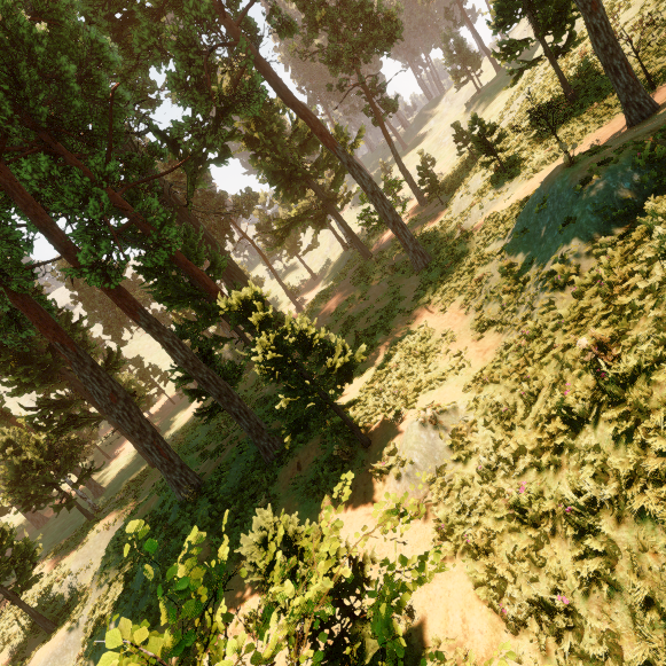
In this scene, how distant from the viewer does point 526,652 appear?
17.1 ft

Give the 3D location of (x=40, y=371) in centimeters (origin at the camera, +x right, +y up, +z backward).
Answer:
(-2024, -269, -2617)

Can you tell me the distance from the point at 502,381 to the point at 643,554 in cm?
528

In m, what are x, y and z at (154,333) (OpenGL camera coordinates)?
(-6.36, 0.01, -13.32)

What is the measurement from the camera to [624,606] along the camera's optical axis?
4.23m

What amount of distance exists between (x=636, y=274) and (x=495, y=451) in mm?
4347

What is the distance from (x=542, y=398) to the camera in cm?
730

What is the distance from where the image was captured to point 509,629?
558 cm

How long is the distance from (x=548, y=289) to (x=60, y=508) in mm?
30803

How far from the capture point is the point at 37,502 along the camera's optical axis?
2607cm

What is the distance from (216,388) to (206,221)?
35308mm

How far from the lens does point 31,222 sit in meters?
13.8

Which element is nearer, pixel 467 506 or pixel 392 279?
pixel 467 506

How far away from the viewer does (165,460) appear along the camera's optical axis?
15.3m

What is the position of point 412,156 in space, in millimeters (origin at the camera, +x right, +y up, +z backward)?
(12744, 28308, -58238)

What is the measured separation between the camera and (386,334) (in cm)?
1787

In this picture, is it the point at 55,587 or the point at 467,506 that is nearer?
the point at 467,506

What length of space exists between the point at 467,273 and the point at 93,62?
15485mm

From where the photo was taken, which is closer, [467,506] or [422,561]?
[422,561]

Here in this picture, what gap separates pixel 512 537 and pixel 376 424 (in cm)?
601

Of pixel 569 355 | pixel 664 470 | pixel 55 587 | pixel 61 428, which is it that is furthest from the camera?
pixel 61 428

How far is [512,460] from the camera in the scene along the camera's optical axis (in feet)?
23.7

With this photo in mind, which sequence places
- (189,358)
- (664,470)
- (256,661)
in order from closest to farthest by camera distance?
(256,661)
(664,470)
(189,358)
